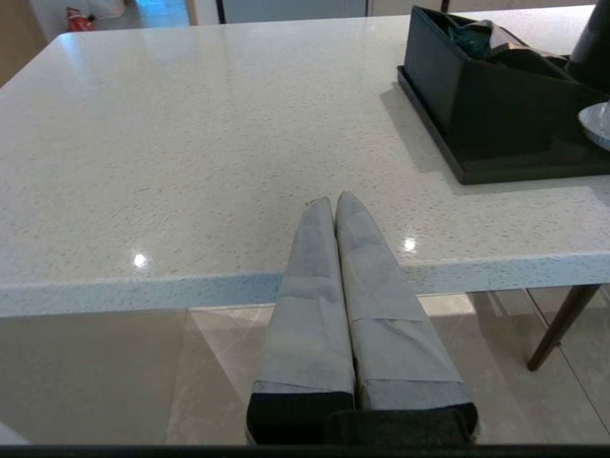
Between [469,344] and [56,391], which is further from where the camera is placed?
[469,344]

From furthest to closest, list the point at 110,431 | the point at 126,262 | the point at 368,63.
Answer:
the point at 110,431, the point at 368,63, the point at 126,262

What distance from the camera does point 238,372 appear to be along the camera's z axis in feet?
3.839

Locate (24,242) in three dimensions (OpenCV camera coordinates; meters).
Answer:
(-0.235, 0.011, 0.336)

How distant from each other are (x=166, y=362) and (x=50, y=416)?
52.9 cm

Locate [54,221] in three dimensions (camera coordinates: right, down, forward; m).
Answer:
(-0.221, -0.006, 0.354)

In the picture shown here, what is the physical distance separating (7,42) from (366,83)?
2.328m

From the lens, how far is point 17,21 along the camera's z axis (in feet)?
7.057

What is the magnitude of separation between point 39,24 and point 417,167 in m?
2.811

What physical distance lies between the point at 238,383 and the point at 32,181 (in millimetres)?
896

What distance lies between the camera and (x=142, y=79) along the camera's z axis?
21.86 inches

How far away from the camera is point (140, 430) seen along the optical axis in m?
0.881

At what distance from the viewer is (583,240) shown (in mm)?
323

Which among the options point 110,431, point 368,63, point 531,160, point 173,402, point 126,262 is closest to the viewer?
point 126,262

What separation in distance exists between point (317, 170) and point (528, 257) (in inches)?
7.73

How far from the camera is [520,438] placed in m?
1.022

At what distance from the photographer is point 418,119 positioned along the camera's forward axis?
18.32 inches

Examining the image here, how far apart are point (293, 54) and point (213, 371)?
2.989ft

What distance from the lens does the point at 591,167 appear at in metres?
0.372

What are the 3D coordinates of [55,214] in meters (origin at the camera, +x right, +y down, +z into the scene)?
(-0.224, -0.013, 0.361)

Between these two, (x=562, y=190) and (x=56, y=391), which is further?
(x=56, y=391)

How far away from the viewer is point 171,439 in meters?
1.040
